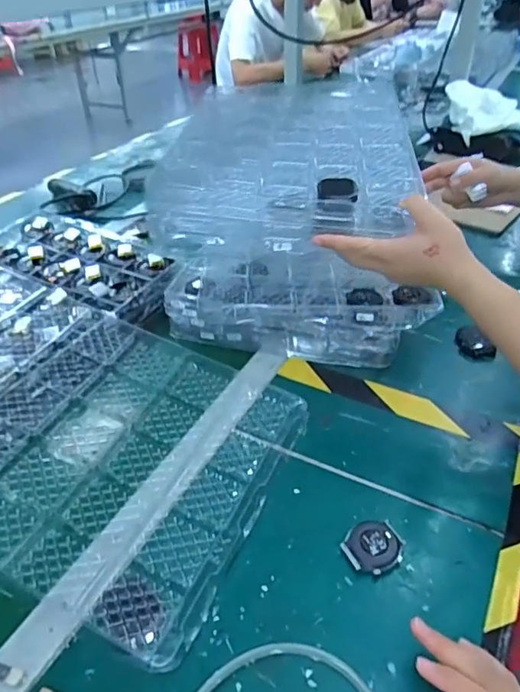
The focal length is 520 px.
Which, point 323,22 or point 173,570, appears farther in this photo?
point 323,22

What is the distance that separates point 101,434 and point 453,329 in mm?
460

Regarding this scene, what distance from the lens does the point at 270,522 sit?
481mm

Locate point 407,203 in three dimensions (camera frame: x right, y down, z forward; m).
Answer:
(0.147, -0.142, 0.522)

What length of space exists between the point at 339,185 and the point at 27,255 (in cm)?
49.4

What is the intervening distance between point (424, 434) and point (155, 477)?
0.942 ft

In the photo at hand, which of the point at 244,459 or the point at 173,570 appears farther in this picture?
the point at 244,459

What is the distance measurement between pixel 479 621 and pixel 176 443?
31.0cm

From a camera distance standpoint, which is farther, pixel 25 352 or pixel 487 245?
pixel 487 245

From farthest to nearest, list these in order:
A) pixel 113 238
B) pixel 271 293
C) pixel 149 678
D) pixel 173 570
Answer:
pixel 113 238 → pixel 271 293 → pixel 173 570 → pixel 149 678

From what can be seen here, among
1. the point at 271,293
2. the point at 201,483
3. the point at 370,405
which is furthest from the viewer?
the point at 271,293

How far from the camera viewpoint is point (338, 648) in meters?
0.397

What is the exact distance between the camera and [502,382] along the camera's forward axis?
0.622m

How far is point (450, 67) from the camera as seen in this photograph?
51.11 inches

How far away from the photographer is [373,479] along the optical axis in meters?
0.523

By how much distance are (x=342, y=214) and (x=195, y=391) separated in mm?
253

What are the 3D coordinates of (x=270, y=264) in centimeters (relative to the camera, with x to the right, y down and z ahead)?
(1.5, -11.8, 76.0)

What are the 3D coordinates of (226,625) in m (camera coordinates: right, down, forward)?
(-0.026, 0.221, 0.413)

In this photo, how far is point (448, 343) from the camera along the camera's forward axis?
2.240 ft

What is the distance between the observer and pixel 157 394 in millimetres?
576

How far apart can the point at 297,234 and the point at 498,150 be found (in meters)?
0.859

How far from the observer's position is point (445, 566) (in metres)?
0.444

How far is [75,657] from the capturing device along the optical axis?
397 mm
